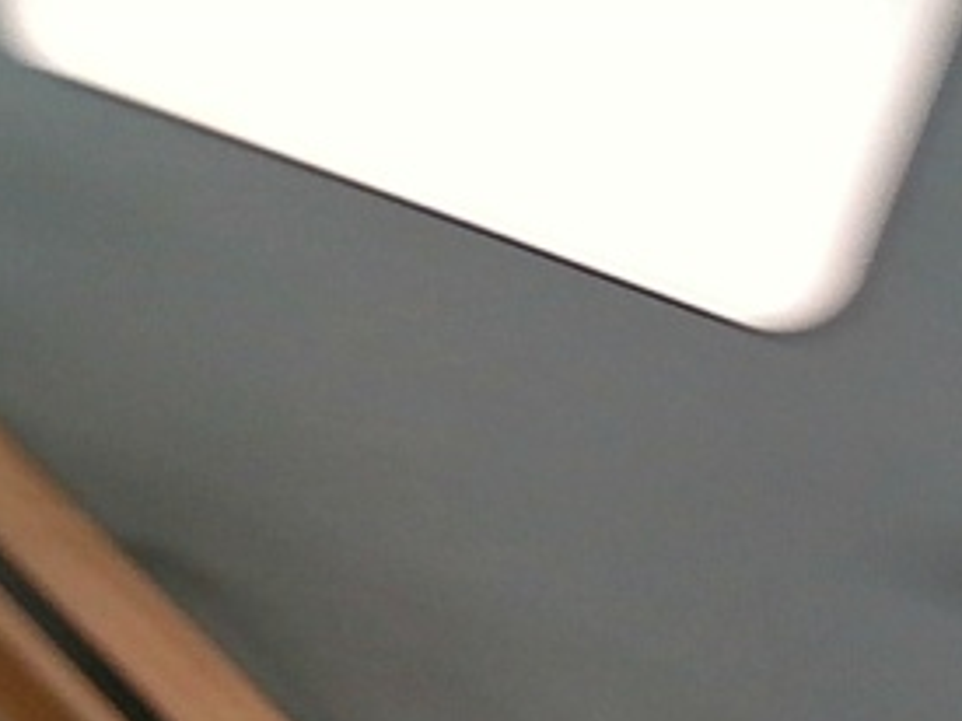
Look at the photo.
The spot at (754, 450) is 0.0 inches above the tabletop.
